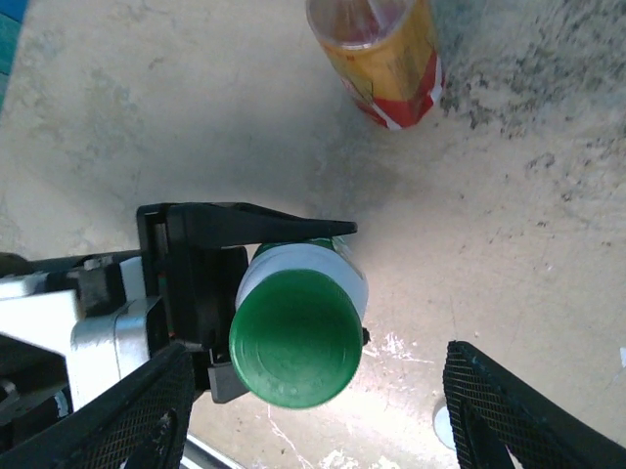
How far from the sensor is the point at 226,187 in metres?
0.397

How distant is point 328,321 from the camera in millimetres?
112

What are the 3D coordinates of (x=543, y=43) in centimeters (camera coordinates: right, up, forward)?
(18.0, 14.8, 29.6)

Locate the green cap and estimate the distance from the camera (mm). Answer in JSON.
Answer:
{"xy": [292, 338], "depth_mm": 113}

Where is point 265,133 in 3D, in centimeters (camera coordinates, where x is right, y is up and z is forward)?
(-4.8, 9.9, 38.3)

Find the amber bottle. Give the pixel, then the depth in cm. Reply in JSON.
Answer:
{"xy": [392, 68], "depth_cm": 23.0}

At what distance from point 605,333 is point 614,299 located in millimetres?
26

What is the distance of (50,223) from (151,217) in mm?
407

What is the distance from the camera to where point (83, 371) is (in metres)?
0.119

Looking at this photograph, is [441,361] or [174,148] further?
[174,148]

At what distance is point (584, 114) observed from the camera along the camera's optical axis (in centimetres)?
28.5

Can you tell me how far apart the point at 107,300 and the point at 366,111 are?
0.259 m

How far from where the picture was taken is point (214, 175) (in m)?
0.403

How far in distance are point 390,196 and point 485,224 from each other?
3.15 inches

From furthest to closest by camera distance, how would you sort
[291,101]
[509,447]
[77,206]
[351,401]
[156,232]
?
[77,206] → [291,101] → [351,401] → [156,232] → [509,447]

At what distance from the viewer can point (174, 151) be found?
42.4cm

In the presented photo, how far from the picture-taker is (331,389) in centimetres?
11.3

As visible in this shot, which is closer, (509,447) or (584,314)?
(509,447)

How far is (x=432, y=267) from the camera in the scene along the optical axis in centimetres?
32.0
